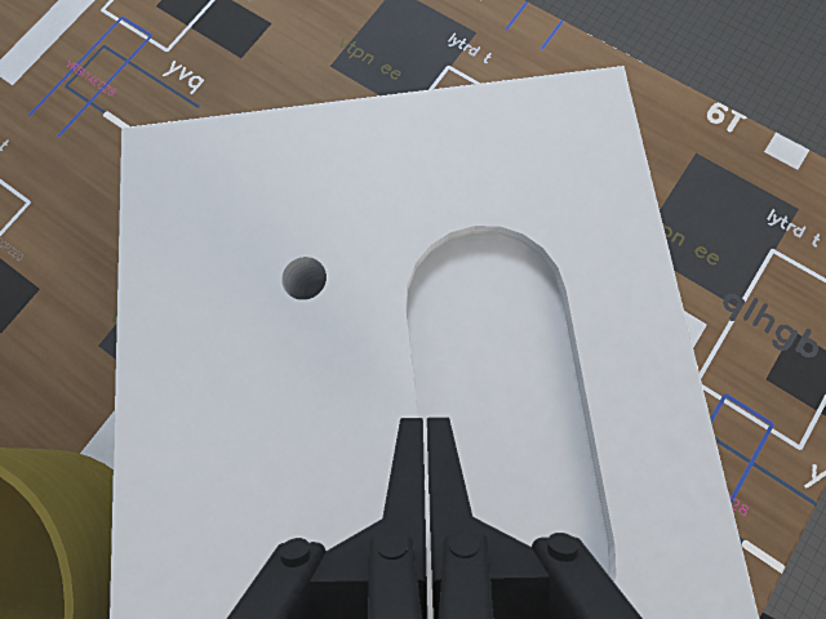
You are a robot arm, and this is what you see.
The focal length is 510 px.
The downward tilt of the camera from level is 76 degrees.
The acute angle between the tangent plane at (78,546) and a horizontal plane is 89 degrees.
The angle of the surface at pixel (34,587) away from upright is 90 degrees.
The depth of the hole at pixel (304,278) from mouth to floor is 2.5 cm.
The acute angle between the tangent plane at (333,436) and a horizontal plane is 0 degrees.
